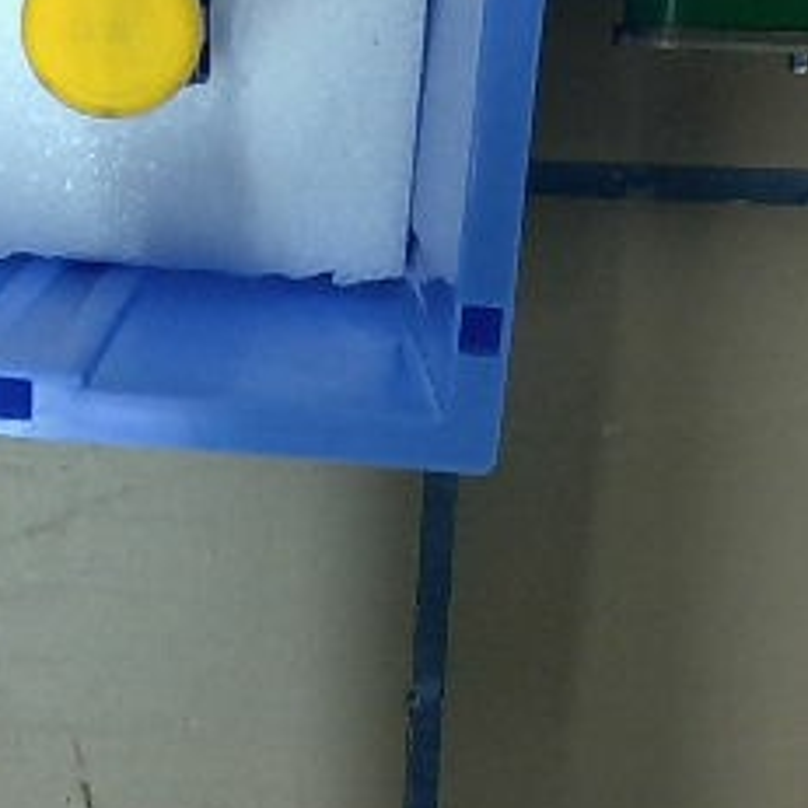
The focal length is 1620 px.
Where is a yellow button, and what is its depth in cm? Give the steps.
Pixel: (117, 19)
Edges: (22, 26), (201, 26)
Size in pixels = 201 − 22 = 179 px
Actual size ≈ 3.7 cm
Distance from the camera = focal length × actual size ÷ size in pixels = 1620 × 3.7 ÷ 179 = 33.5 cm
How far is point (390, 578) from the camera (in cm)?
48.3
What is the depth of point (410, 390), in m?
0.349
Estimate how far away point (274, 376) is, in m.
0.350
